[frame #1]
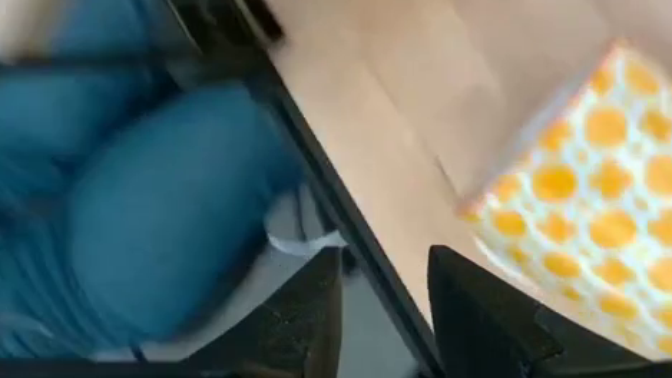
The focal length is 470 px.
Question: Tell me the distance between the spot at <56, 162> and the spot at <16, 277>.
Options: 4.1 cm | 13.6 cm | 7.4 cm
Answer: 13.6 cm

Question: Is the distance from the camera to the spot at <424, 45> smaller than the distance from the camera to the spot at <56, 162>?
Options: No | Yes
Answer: Yes

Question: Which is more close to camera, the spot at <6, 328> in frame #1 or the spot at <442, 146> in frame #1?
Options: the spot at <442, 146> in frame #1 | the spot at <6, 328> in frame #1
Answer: the spot at <442, 146> in frame #1

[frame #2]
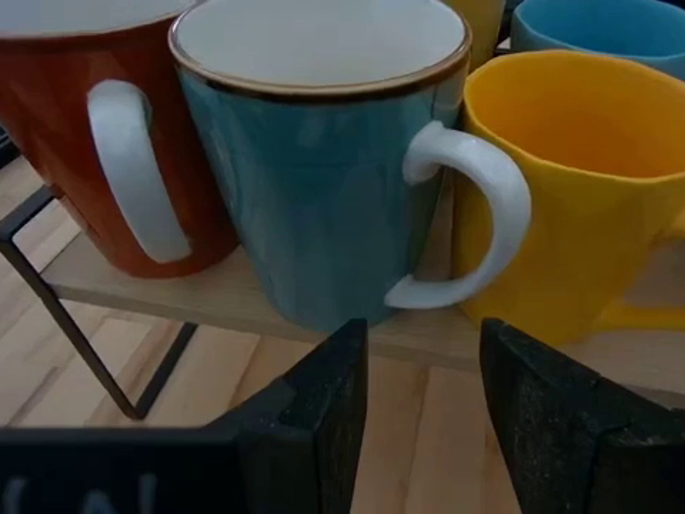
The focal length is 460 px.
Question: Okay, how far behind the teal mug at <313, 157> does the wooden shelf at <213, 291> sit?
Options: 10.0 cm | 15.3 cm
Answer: 10.0 cm

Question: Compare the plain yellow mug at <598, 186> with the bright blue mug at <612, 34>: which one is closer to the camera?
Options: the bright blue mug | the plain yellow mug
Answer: the plain yellow mug

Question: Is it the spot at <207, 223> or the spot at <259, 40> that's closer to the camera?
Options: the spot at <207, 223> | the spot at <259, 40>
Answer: the spot at <259, 40>

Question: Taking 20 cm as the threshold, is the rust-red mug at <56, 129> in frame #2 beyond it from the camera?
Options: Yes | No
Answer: No

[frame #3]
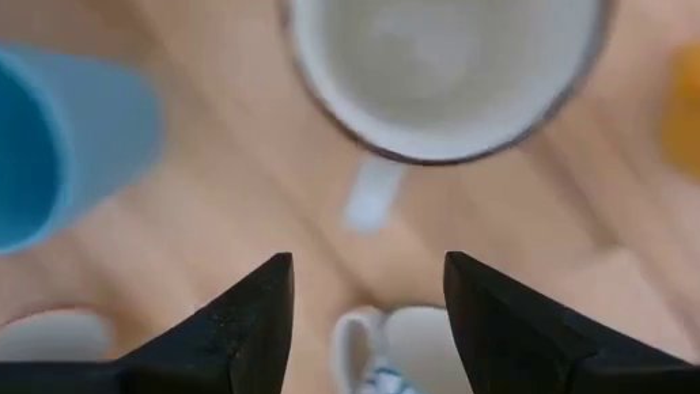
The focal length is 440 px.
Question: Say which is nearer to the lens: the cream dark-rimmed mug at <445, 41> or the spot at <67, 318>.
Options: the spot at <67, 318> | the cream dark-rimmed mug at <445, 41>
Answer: the cream dark-rimmed mug at <445, 41>

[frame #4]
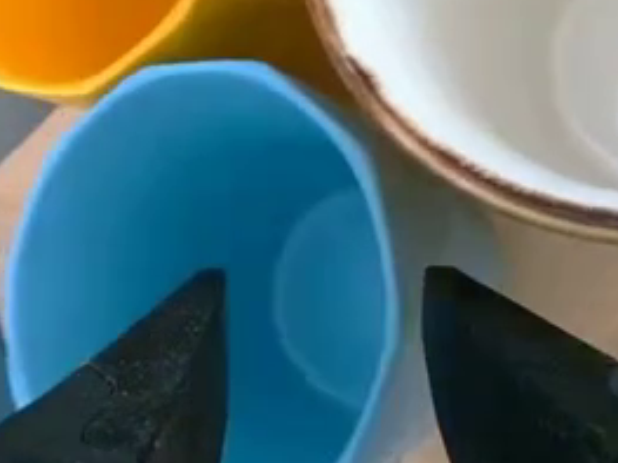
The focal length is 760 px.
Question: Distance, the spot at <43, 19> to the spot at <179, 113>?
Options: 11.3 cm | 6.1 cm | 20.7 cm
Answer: 6.1 cm

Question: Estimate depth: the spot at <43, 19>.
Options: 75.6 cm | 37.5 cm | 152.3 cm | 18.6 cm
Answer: 18.6 cm

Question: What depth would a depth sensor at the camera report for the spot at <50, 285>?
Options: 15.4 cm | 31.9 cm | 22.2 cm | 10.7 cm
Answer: 15.4 cm

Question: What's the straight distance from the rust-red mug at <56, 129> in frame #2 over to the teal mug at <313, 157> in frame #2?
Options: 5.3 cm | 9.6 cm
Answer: 9.6 cm

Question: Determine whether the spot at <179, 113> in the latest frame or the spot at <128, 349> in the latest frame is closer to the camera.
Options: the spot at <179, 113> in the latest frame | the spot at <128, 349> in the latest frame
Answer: the spot at <128, 349> in the latest frame

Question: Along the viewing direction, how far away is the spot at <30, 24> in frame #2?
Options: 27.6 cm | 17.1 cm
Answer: 17.1 cm

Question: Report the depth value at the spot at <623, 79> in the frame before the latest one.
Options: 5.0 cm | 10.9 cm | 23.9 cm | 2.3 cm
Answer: 23.9 cm

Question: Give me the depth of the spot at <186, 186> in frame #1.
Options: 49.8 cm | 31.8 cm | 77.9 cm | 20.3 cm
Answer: 49.8 cm

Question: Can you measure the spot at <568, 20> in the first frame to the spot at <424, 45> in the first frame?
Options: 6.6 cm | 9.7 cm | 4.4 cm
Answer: 6.6 cm

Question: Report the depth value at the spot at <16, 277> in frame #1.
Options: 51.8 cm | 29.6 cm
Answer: 51.8 cm

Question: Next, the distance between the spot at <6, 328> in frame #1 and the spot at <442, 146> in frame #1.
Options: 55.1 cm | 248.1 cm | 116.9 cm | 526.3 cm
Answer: 55.1 cm

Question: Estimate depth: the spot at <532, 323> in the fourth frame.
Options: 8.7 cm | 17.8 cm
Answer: 8.7 cm

